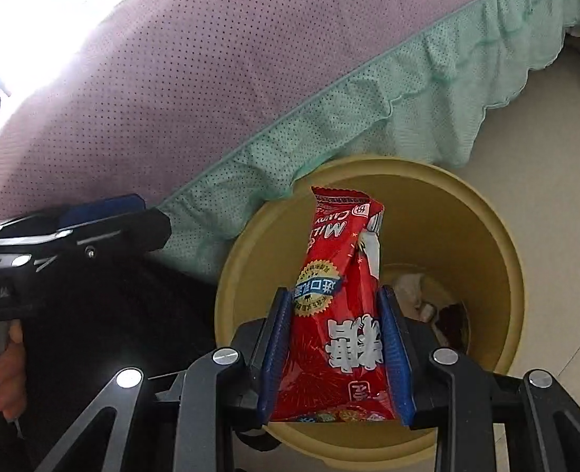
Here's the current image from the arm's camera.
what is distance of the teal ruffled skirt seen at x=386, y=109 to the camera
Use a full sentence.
By my estimate, the teal ruffled skirt seen at x=386, y=109 is 31.1 centimetres from the camera.
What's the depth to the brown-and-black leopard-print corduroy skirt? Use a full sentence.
I'd need a view that shows the brown-and-black leopard-print corduroy skirt, and this one doesn't.
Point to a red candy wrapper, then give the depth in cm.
x=341, y=304, 11.3 centimetres
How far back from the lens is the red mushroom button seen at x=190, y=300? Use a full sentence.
I can't tell, because I don't see any red mushroom button.
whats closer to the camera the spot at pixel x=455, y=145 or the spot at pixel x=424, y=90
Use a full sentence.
Between the spot at pixel x=424, y=90 and the spot at pixel x=455, y=145, the nearer to the camera turns out to be the spot at pixel x=424, y=90.
